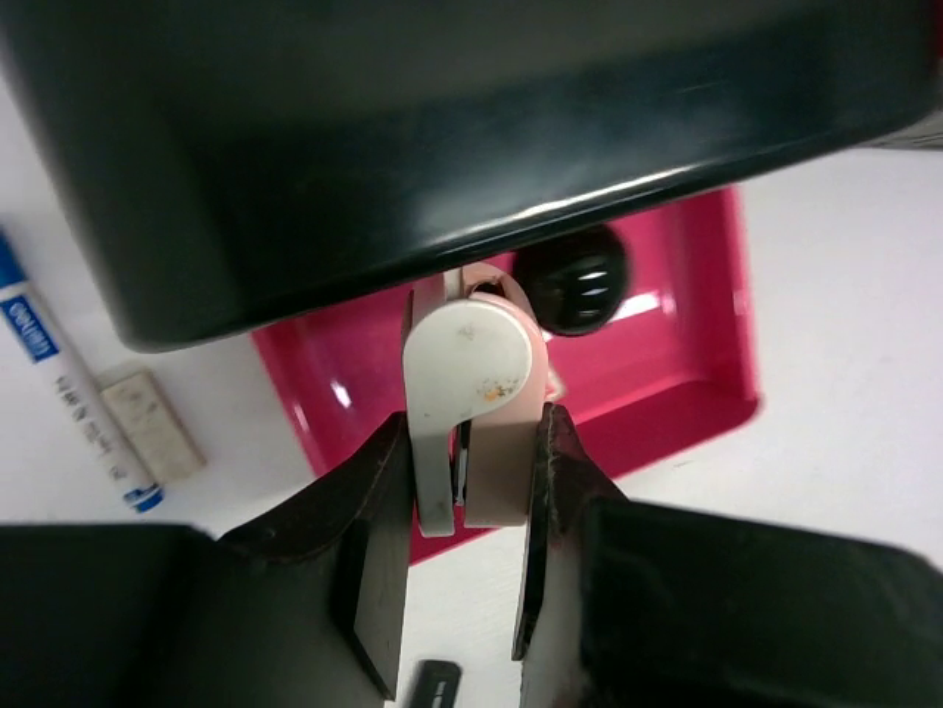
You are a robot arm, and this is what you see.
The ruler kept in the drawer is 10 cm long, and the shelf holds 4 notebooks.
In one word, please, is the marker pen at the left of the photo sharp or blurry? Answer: Blurry
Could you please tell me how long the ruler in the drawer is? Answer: The ruler in the drawer is 10 cm long.
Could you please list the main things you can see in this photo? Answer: There are dark gripper fingers holding a rounded two-part object, a tray with a shiny rounded item in it, a marker pen and a small worn block.
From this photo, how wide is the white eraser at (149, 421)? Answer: 0.9 inches
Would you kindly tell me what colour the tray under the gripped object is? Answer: The tray is a bright pinkish red.
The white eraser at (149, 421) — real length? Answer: 2.1 inches
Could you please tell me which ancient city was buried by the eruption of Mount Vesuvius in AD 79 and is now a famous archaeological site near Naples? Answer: That city was Pompeii.
